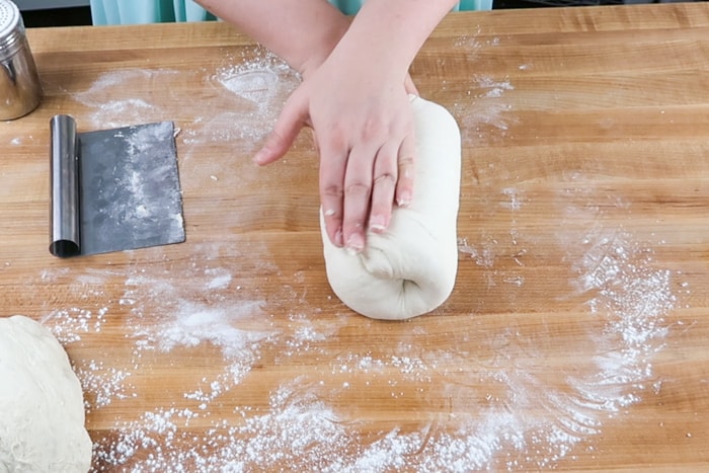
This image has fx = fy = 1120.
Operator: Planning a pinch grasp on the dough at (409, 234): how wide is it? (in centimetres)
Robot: Approximately 12.7 centimetres.
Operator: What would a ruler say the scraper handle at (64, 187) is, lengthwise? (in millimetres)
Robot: I'd put the scraper handle at (64, 187) at 139 millimetres.
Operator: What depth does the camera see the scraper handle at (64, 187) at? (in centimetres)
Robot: The scraper handle at (64, 187) sits about 109.9 centimetres away.
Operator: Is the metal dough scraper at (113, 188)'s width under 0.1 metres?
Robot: No
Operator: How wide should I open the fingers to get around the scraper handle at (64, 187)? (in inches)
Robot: Best guess: 1.1 inches.
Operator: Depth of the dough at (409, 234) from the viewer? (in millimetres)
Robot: It's 976 millimetres away.
